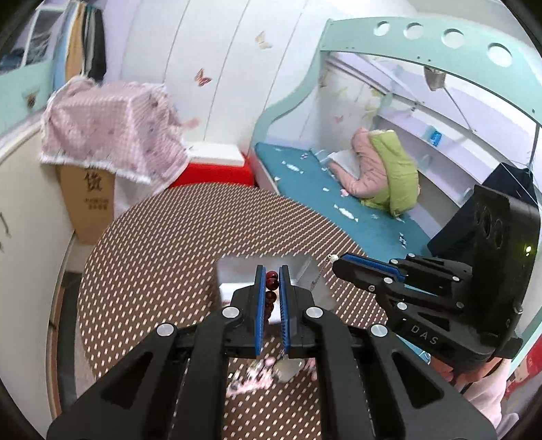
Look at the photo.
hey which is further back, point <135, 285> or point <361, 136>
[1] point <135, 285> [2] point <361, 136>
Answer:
2
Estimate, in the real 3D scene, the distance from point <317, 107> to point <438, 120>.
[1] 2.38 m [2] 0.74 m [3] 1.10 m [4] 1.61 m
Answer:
3
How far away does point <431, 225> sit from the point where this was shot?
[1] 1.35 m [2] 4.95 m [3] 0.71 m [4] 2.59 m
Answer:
1
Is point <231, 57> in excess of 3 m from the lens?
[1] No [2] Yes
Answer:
1
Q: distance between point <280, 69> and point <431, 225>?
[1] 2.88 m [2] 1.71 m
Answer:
2
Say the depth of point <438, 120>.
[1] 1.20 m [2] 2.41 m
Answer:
1
